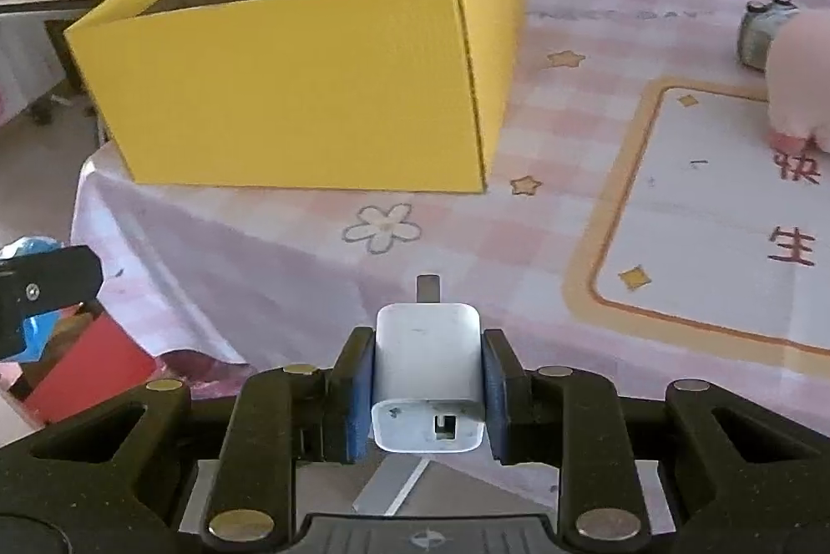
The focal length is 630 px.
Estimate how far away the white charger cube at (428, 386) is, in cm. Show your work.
Physical size ≈ 3.3 cm
Edges: (428, 303), (428, 454)
Size in pixels = 454 − 303 = 151 px
Depth = focal length × physical size ÷ size in pixels = 630 × 3.3 ÷ 151 = 13.8 cm
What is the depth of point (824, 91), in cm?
27.4
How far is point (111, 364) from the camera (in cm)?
91.8
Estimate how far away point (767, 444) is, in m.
0.07
